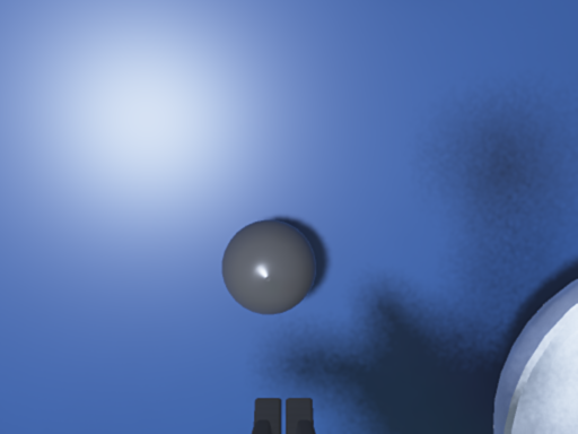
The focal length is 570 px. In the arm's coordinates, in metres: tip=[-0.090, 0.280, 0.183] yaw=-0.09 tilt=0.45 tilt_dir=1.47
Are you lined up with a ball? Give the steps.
Ball: pixel (269, 267)
Going straight down, the gripper lands at: (282, 288)
Error right in the picture ≈ -0.006 m
Error up in the picture ≈ 0.009 m
Picture right, in the arm's axes = (cos(yaw), sin(yaw)) = (cos(-0.09), sin(-0.09)) = (0.996, -0.090)
Picture up, in the arm's axes = (-sin(yaw), cos(yaw)) = (0.090, 0.996)
Move = error right × picture right + error up × picture up = -0.006 × (0.996, -0.090) + 0.009 × (0.090, 0.996) = (-0.005, 0.010) m
Goal = tip + move = (-0.090, 0.280) + (-0.005, 0.010) = (-0.095, 0.290) m
Distance to move = √((-0.005)² + 0.010²) = 0.011 m
Lined up (within 0.02 m)? 0.011 < 0.02, so yes
